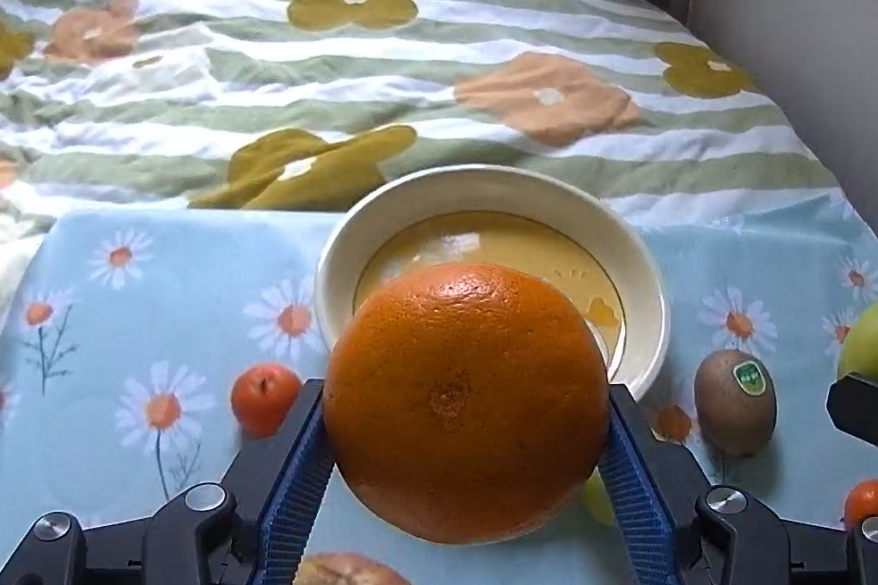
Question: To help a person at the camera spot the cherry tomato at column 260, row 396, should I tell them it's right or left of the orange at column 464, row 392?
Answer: left

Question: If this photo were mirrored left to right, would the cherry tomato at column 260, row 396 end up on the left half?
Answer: no

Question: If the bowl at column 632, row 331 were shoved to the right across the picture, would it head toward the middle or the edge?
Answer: the edge

